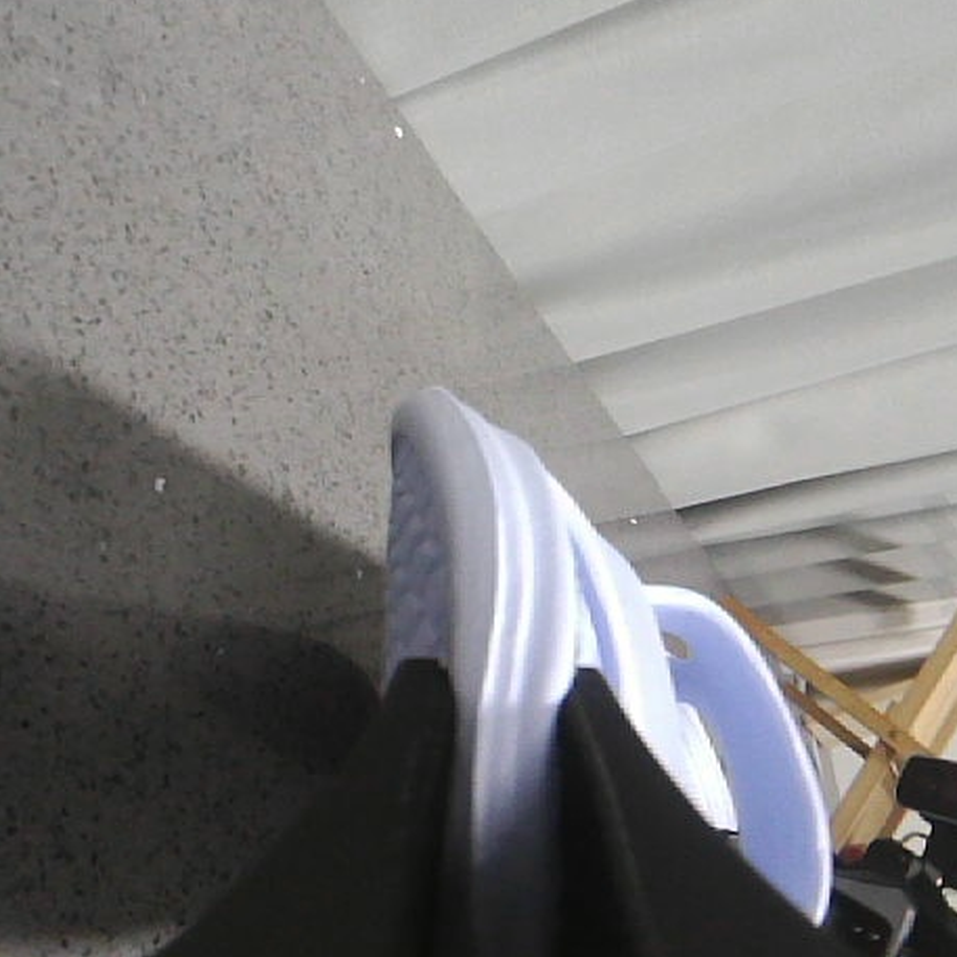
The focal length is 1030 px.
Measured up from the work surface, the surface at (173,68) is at 0 in.
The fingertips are 4 in off the work surface.
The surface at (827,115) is 7 in above the work surface.
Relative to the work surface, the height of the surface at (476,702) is 4 in.
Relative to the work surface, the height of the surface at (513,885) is 4 in.
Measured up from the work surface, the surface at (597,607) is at 4 in.
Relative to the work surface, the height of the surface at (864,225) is 7 in.
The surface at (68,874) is 0 in above the work surface.
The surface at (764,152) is 6 in above the work surface.
